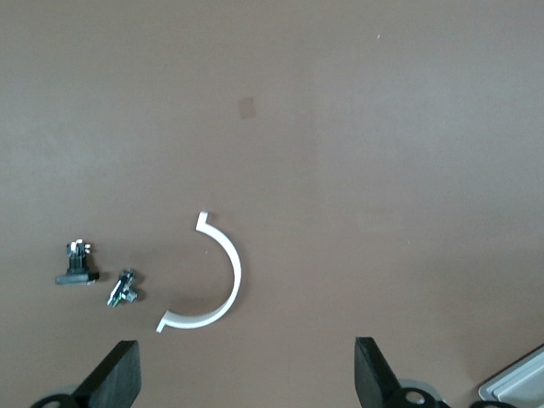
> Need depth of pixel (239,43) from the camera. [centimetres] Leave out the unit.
52.7
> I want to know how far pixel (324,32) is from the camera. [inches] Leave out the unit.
20.6
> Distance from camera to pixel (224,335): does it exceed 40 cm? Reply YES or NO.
YES
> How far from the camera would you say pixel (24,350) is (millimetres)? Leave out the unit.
570
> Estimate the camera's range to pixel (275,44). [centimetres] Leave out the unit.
52.6
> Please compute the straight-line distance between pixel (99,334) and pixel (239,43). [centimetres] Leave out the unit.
49.1
